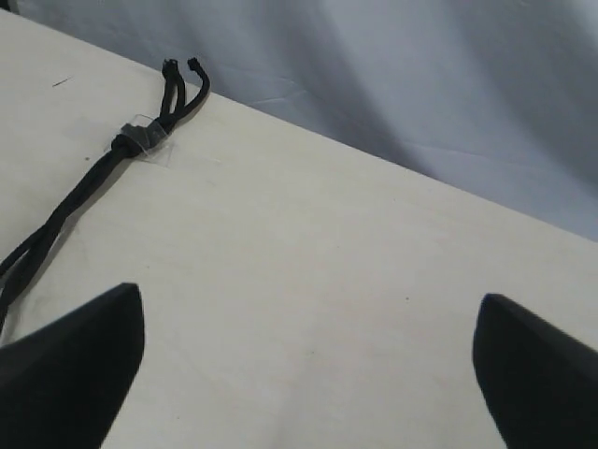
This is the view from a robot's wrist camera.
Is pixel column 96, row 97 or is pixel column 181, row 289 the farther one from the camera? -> pixel column 96, row 97
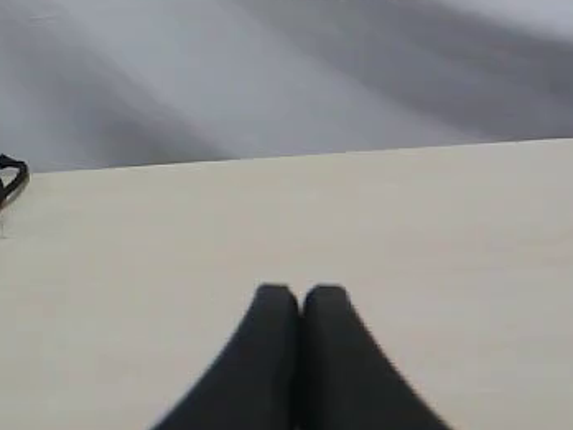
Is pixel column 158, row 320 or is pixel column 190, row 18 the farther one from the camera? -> pixel column 190, row 18
